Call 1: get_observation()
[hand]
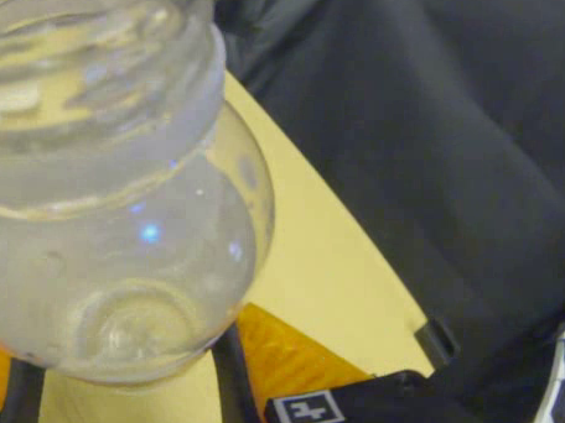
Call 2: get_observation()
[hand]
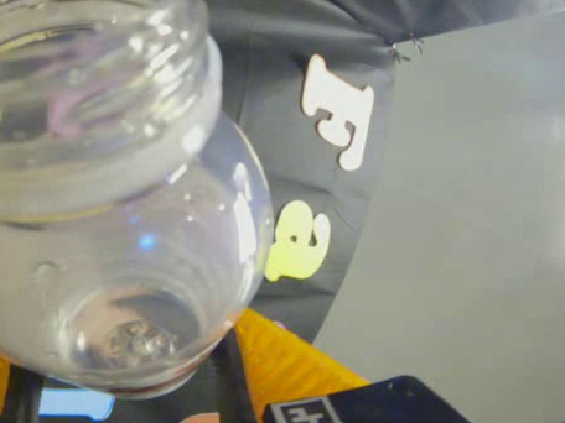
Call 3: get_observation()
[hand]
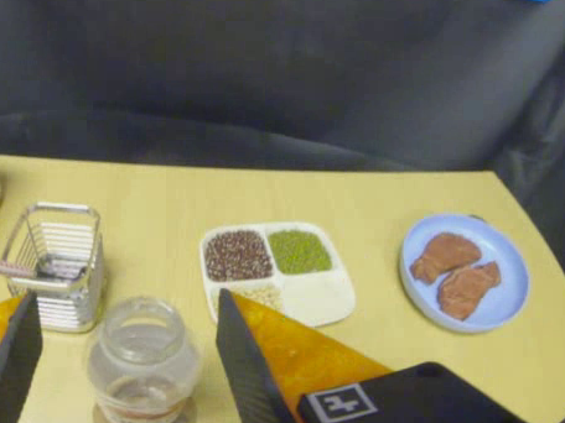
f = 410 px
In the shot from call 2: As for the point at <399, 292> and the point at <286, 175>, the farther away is the point at <399, 292>.
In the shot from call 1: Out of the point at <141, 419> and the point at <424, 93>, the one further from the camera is the point at <424, 93>.
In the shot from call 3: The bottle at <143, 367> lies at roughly 182 mm from the camera.
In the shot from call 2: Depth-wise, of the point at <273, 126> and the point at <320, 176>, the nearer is the point at <273, 126>.
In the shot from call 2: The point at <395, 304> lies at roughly 1590 mm from the camera.
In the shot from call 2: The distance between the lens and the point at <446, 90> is 1518 mm.
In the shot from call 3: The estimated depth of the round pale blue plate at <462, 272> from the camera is 456 mm.
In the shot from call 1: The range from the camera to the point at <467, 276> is 984 mm.
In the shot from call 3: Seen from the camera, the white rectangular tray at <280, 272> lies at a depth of 402 mm.
